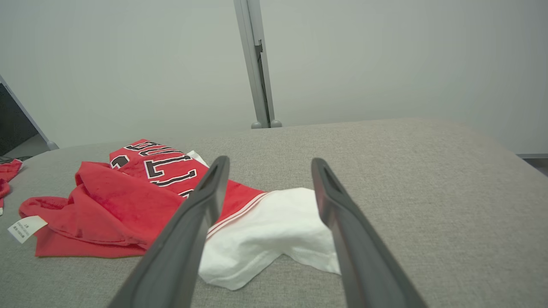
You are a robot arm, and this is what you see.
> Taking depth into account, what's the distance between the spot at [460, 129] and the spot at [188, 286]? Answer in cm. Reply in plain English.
They're about 46.7cm apart.
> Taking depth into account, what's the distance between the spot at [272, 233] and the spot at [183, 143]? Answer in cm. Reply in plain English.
approx 31.4cm
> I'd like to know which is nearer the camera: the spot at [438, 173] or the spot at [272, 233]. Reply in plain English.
It's the spot at [272, 233].
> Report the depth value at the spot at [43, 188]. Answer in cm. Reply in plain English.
It's roughly 35.8cm from the lens.
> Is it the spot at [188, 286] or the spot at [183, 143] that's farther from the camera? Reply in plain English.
The spot at [183, 143], I'd say.
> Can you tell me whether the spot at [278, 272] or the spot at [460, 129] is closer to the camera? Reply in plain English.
I'd say the spot at [278, 272].
